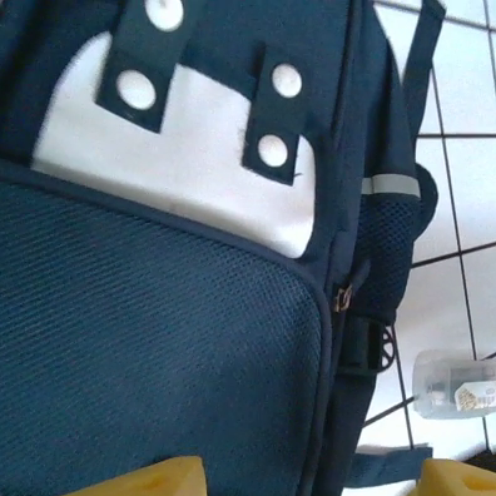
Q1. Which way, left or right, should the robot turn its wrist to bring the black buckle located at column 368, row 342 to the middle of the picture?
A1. right

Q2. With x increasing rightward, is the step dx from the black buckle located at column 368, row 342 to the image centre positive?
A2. no

